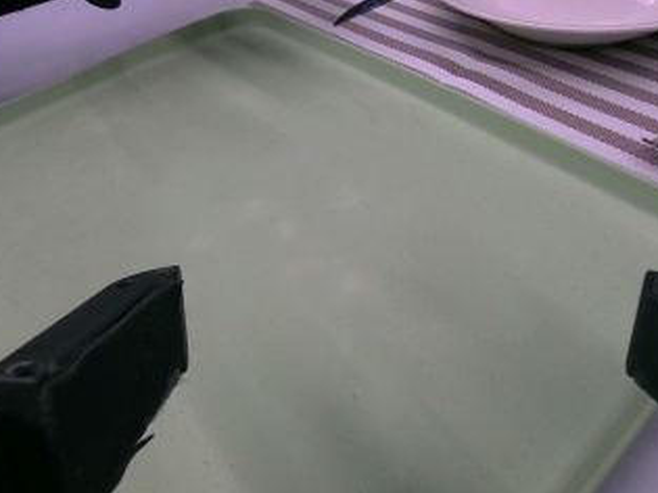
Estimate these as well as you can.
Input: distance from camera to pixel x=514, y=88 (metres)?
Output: It's 0.260m away.
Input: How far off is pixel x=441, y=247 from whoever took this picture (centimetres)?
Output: It's about 19.2cm away.
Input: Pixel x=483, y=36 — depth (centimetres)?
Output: Approximately 30.2cm.
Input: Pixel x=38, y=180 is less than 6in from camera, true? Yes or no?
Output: no
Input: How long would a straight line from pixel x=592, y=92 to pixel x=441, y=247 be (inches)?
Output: Estimated: 5.7in.
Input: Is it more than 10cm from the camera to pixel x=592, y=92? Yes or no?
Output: yes
